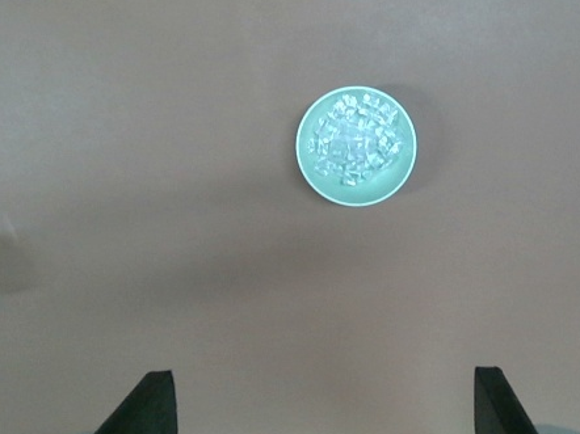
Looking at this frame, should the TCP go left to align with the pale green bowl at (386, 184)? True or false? false
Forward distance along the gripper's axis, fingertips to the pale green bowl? 43.7 centimetres from the fingertips.
